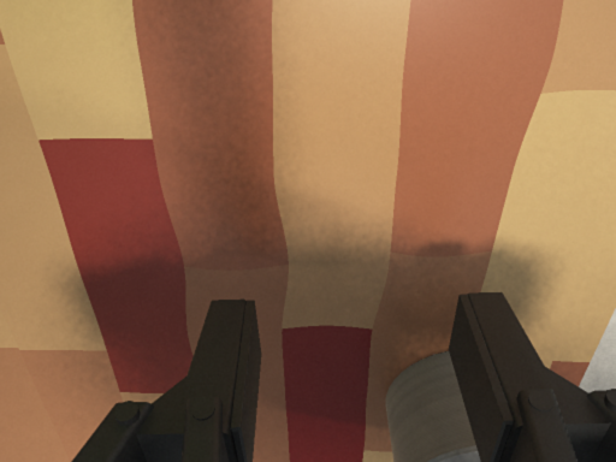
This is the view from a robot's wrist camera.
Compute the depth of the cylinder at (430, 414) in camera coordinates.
about 16 centimeters

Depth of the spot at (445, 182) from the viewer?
about 14 centimeters

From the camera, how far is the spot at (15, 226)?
about 15 centimeters

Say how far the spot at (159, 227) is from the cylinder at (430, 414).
about 10 centimeters

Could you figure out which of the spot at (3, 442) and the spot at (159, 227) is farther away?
the spot at (3, 442)

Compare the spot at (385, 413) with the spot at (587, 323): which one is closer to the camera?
the spot at (587, 323)

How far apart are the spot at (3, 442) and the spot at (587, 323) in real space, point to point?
about 23 centimeters

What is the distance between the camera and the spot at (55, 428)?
about 20 centimeters

